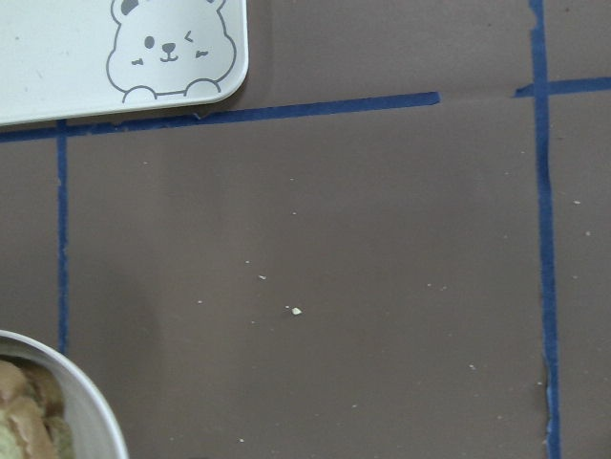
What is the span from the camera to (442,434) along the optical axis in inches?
13.14

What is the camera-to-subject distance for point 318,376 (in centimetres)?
35.1

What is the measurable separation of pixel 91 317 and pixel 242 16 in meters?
0.29

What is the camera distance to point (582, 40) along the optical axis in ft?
1.06

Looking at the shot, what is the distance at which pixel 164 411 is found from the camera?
371 mm

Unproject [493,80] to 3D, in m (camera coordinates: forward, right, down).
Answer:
(0.333, 0.141, -0.111)

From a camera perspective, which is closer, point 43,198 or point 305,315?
point 305,315

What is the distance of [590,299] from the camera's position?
31.9 centimetres

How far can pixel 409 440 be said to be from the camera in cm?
33.8

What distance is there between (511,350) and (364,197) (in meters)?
0.16

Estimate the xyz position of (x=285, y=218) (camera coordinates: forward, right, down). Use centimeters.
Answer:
(35.8, -1.7, -0.8)

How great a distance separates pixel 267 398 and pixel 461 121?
0.27 metres

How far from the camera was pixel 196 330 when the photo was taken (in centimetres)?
36.8

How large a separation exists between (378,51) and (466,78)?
71mm

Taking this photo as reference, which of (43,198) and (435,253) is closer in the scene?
(435,253)

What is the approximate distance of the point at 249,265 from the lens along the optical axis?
0.36 meters

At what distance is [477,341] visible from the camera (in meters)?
0.33

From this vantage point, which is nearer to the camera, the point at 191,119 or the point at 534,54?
the point at 534,54

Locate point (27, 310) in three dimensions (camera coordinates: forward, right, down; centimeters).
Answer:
(39.5, -25.1, 7.4)

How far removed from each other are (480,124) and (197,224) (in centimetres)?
23.8
